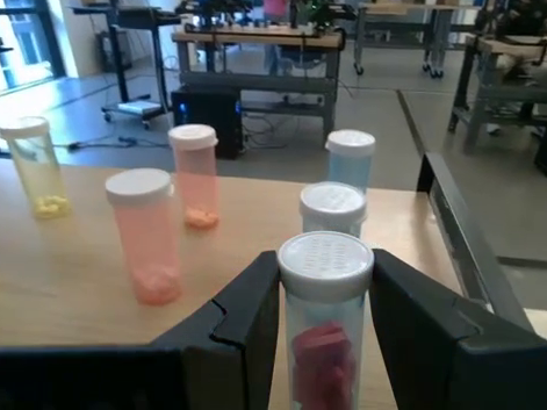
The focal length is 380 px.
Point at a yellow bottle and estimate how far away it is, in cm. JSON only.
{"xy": [24, 132], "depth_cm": 21.9}
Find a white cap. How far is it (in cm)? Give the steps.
Pixel: (350, 143)
Opposite edges: (326, 143), (374, 143)
Span in pixels = 374 - 326 = 48 px
Real span ≈ 2.6 cm
Depth = focal length · real span / span in pixels = 380 · 2.6 / 48 = 20.6 cm
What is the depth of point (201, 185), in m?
0.226
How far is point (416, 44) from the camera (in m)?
5.560
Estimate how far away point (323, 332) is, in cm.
9.8
